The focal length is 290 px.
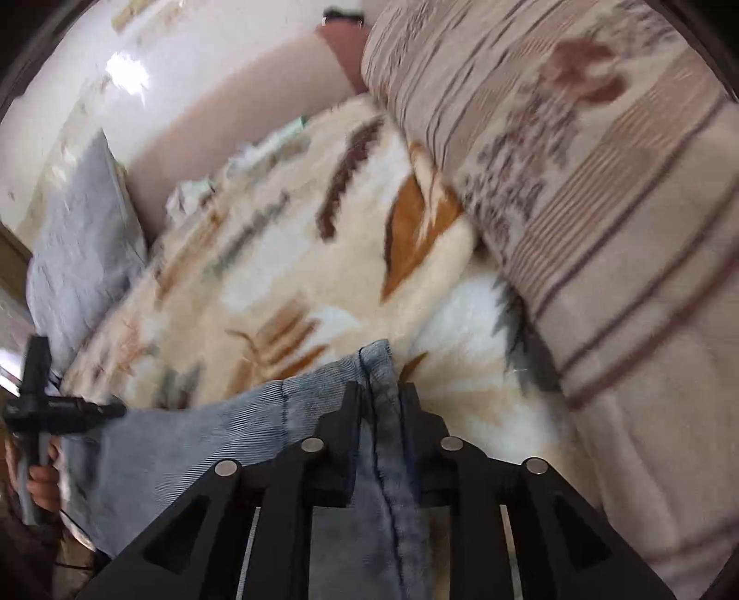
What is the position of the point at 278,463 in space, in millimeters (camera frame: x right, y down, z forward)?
(-27, 40, 67)

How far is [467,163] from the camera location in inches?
5.69

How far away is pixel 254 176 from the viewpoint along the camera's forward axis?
0.375 m

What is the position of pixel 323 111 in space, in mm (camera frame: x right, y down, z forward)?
(-98, -386, 425)

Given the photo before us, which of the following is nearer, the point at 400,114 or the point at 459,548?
the point at 459,548

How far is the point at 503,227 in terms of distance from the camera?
0.123 metres

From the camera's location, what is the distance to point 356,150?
286 millimetres

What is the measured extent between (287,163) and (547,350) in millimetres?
384

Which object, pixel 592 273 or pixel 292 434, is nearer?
pixel 592 273

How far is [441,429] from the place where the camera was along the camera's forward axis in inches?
3.36

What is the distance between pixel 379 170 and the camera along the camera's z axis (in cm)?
24.5

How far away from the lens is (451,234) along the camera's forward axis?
16.2 centimetres

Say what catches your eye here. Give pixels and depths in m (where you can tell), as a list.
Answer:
- pants (208,443): 0.146 m
- denim (377,365): 0.131 m
- striped beige pillow (601,208): 0.071 m
- grey pillow (83,259)

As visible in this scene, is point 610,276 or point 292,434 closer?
point 610,276

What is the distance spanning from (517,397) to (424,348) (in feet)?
0.176

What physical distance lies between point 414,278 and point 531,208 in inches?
3.22

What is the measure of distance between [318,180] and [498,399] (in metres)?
0.278

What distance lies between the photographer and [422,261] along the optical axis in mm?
170
